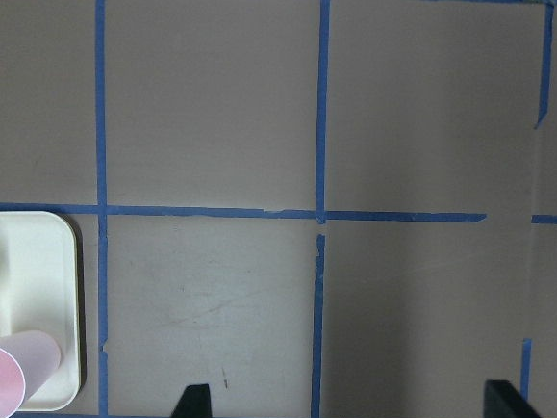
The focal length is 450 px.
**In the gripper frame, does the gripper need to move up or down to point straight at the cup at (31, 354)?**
Down.

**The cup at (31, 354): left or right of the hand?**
Left.

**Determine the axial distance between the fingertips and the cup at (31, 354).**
0.272 m.

